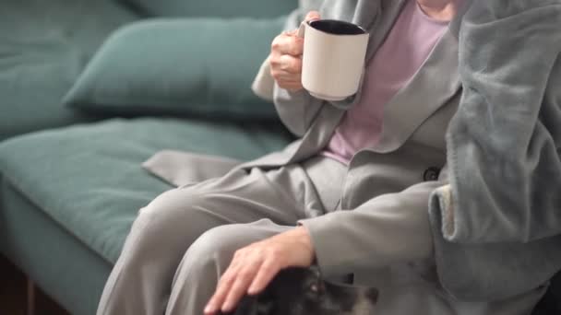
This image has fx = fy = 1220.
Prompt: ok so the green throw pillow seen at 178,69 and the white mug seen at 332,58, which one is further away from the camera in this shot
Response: green throw pillow

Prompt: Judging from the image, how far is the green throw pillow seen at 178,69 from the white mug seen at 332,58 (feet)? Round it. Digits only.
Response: 2

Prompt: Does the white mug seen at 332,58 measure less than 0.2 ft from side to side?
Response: No.

